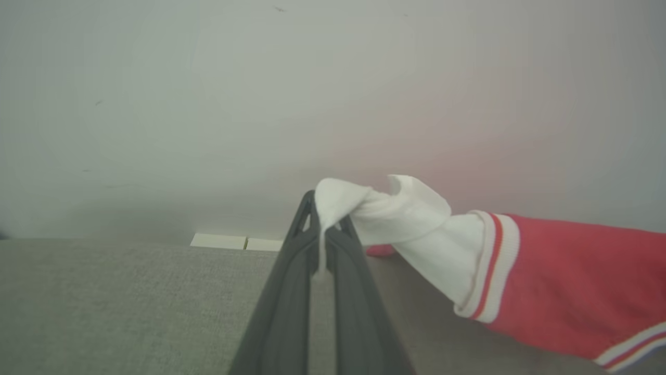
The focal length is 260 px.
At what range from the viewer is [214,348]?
15.2cm

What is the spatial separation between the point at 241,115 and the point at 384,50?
183 mm

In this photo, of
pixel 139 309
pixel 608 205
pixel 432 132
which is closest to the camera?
pixel 139 309

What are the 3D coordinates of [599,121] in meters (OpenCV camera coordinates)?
(0.328, -0.071, 0.293)

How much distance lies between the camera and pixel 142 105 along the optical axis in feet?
0.975

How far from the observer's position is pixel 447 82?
27.9 cm

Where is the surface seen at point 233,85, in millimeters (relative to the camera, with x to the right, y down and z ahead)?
(-114, -109, 296)

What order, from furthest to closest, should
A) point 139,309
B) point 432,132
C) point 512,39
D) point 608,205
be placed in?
1. point 608,205
2. point 432,132
3. point 512,39
4. point 139,309

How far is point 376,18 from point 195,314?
29.4cm

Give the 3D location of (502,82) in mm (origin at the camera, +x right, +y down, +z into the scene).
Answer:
(190, -107, 275)

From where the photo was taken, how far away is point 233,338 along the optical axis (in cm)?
15.9

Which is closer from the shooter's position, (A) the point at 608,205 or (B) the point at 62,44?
(B) the point at 62,44

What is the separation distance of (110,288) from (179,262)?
45 mm

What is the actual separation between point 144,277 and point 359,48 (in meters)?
0.279

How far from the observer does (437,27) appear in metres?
0.248

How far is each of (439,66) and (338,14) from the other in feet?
0.388

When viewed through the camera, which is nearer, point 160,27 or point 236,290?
point 236,290

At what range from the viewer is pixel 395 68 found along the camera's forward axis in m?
0.274

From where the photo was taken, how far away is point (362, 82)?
28.4 cm

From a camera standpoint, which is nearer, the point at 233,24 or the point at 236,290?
the point at 236,290

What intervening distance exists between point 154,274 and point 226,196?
0.592 ft

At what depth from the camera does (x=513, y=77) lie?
0.271 meters

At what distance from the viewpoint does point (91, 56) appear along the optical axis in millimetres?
269
